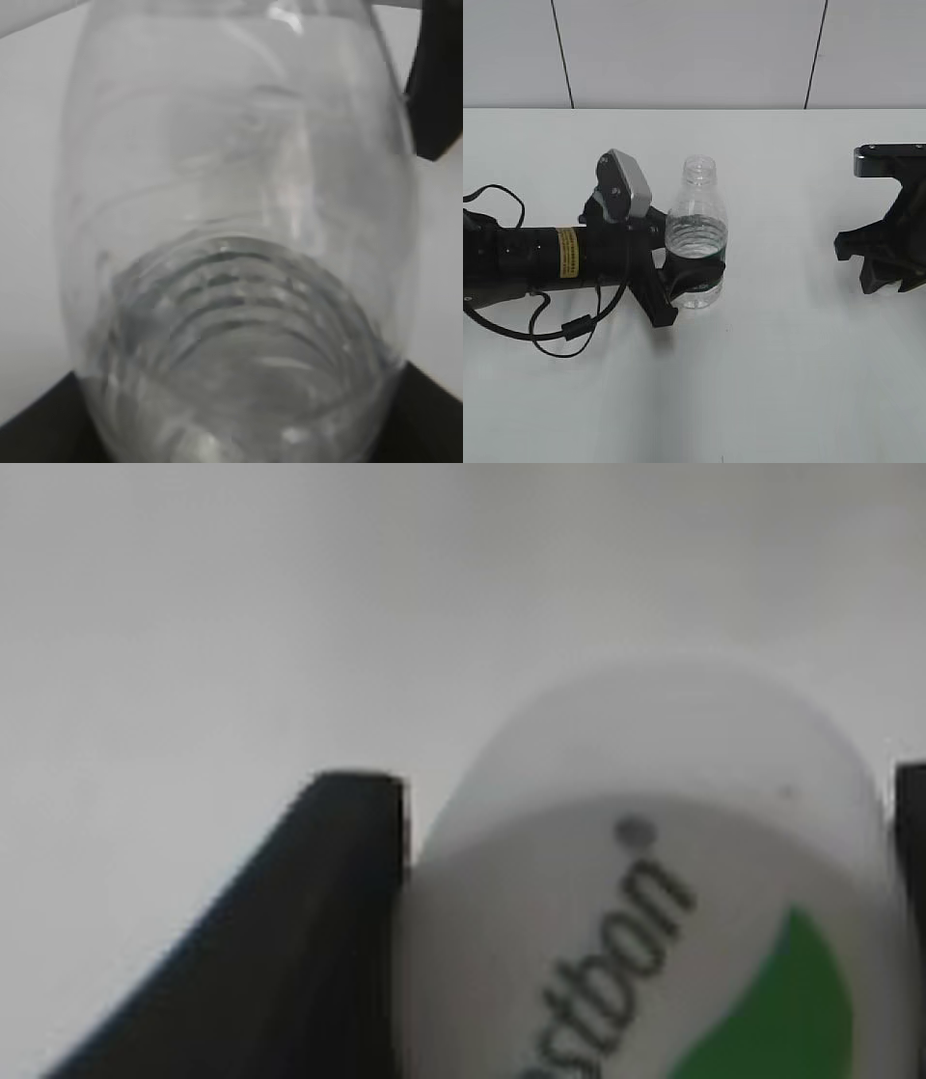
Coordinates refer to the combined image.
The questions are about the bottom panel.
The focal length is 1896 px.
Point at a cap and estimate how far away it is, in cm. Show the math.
Pixel: (660, 1011)
Edge pixels: (397, 960), (915, 960)
Size in pixels = 915 - 397 = 518 px
Physical size ≈ 2.8 cm
Distance = focal length * physical size / size in pixels = 1896 * 2.8 / 518 = 10.2 cm
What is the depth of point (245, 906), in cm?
9.8
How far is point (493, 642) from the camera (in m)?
0.151
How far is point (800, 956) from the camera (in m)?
0.099
